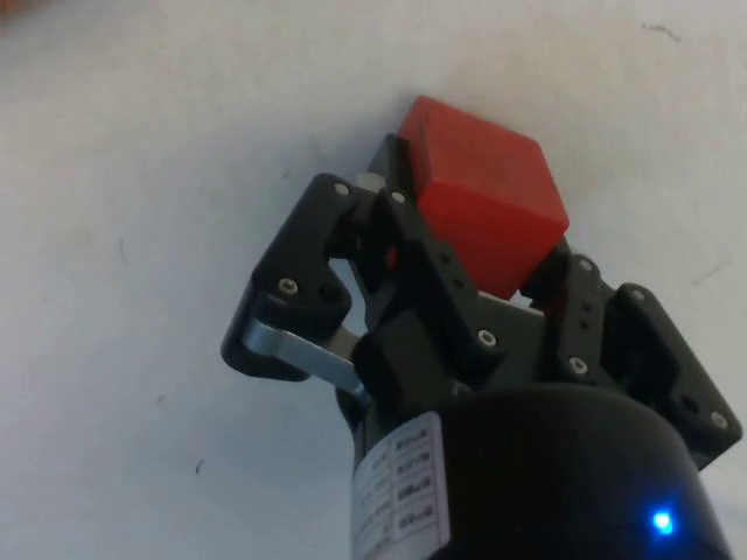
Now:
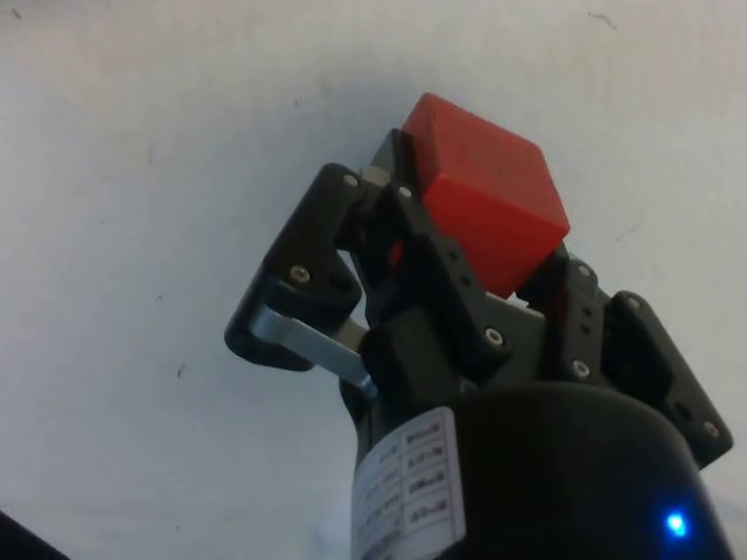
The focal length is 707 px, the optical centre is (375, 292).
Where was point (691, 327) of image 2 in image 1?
out of view
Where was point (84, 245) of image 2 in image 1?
[65, 355]
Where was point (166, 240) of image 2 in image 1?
[157, 340]
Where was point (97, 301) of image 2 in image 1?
[91, 410]
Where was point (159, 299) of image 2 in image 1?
[160, 400]
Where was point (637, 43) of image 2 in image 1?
[711, 54]
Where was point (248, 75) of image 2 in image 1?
[223, 150]
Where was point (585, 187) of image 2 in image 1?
[653, 228]
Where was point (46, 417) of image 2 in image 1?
[59, 526]
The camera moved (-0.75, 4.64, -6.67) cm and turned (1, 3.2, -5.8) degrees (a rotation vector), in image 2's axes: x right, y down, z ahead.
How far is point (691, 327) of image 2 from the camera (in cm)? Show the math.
In image 1: out of view, so can't triangulate
Depth by eye ~ 46.5 cm
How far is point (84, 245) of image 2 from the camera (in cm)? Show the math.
In image 1: (65, 355)
Lens distortion: small
Corrected for the turn = (65, 355) rotated by (-1, -3.2, 5.8) degrees = (11, 335)
Shift in y = 335 - 245 = 90 px
Pixels from centre = 335 - 292 = 43 px
Depth = (focal length * move down - pixels from centre * move ahead) / shift = (707 * 4.64 - 43 * (-6.67)) / 90 = (3280.48 - (-286.81)) / 90 = 3567.29 / 90 = 39.6 cm
